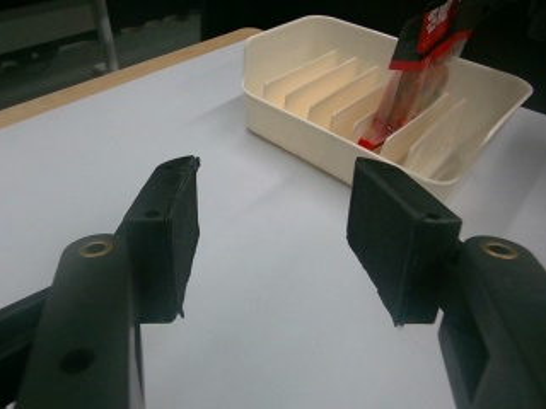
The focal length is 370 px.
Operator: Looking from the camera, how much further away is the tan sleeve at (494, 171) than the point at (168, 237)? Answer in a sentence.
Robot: I don't see the tan sleeve anywhere in the frame.
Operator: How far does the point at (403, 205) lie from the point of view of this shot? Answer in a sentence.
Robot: Seen from the camera, the point at (403, 205) lies at a depth of 0.086 m.
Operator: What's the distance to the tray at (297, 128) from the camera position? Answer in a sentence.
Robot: In this image, the depth of the tray at (297, 128) is roughly 0.345 m.
